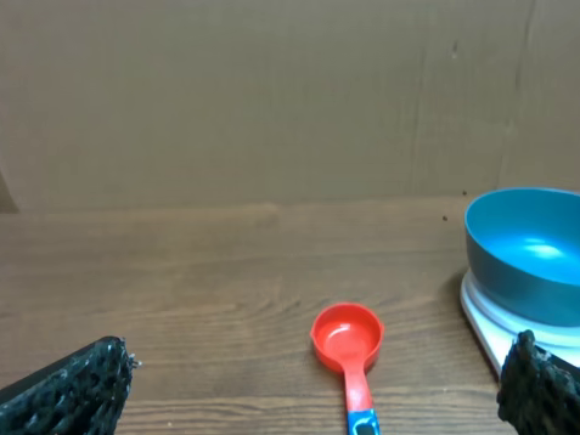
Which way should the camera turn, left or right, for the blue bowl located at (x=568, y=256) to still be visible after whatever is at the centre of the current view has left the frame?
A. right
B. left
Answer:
A
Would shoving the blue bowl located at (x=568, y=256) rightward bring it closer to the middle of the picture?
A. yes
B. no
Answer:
B
